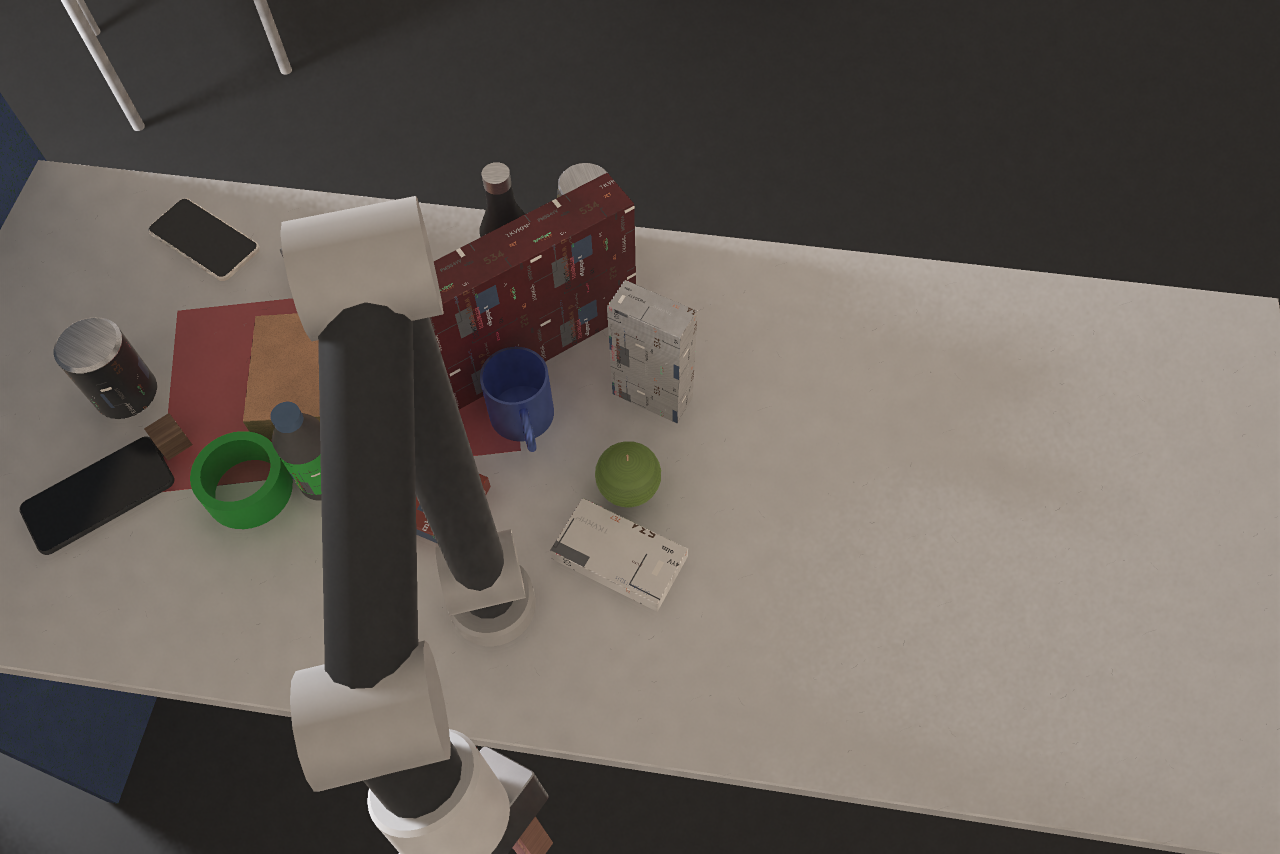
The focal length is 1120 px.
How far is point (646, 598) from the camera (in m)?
1.177
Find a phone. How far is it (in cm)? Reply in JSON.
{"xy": [96, 495], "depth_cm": 125.9}
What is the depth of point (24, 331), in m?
1.381
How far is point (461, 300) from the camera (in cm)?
116.0
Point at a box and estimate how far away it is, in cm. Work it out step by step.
Position in the image: (619, 554)
Opposite edges: (565, 526), (673, 581)
Apparent size = sqrt((673 - 565)^2 + (581 - 526)^2) = 121 px
Physical size: about 13.3 cm
Distance = focal length * physical size / apparent size = 1120 * 13.3 / 121 = 123.1 cm
